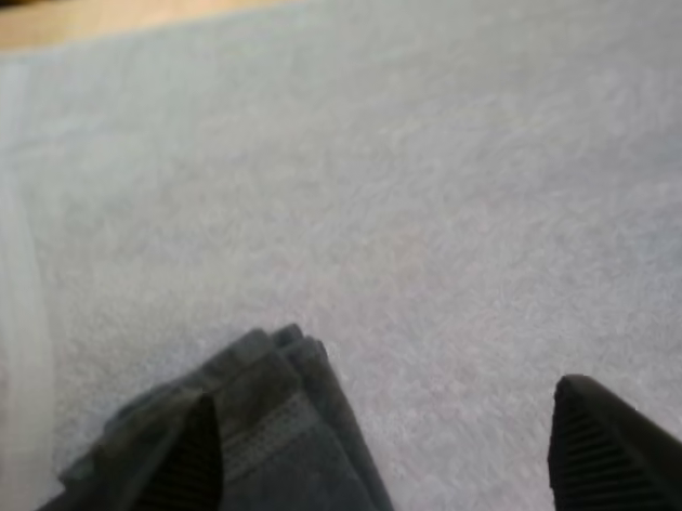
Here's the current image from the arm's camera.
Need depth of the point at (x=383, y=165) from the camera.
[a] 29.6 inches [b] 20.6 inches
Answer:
[b] 20.6 inches
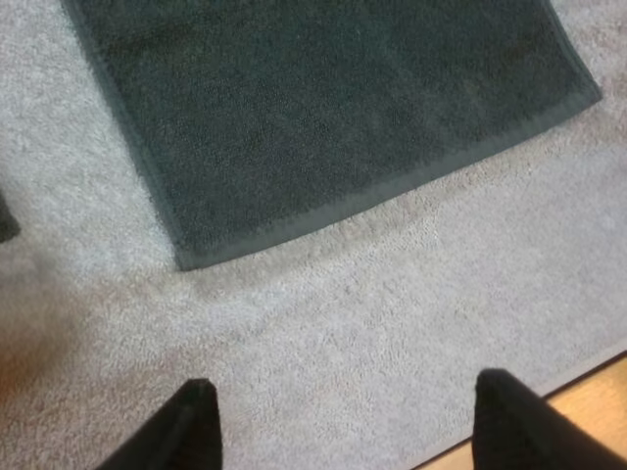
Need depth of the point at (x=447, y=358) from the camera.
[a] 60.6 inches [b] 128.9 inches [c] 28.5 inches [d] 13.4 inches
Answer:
[d] 13.4 inches
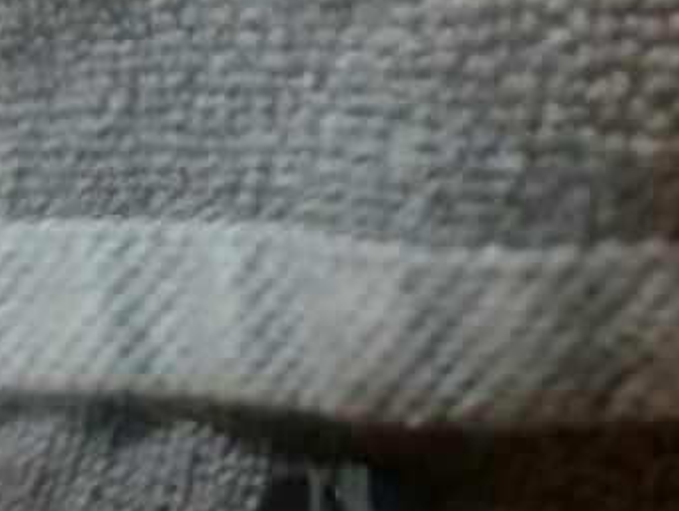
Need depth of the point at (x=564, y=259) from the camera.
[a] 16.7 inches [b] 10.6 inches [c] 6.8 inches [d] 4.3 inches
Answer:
[d] 4.3 inches
